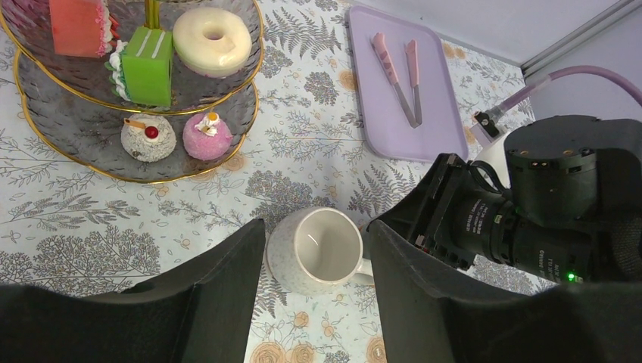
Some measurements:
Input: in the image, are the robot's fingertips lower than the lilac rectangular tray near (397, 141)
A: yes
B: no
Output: A
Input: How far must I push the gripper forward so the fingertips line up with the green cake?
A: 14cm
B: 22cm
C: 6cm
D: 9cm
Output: A
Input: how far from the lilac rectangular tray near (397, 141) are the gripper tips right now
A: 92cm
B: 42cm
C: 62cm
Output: B
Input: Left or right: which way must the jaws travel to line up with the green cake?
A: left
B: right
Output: A
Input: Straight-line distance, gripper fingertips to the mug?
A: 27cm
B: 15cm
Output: A
